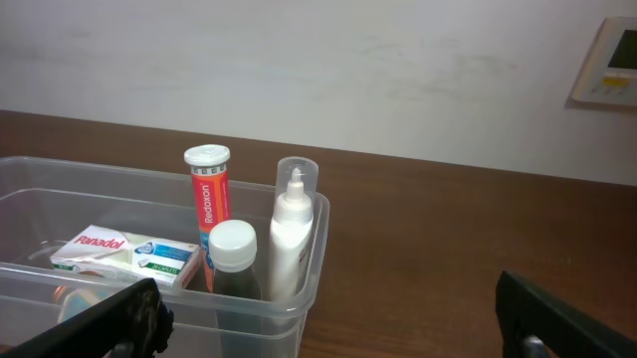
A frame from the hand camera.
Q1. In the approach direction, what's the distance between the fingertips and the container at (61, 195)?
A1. 21.4 cm

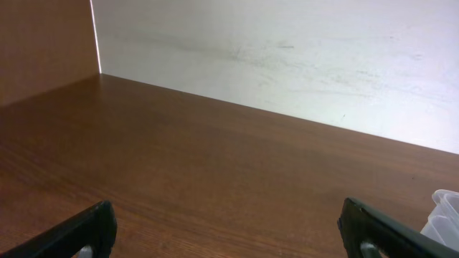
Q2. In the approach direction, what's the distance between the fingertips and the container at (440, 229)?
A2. 9.9 cm

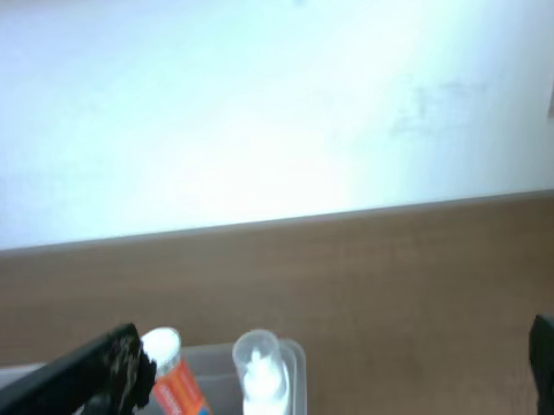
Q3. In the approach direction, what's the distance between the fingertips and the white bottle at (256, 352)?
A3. 10.8 cm

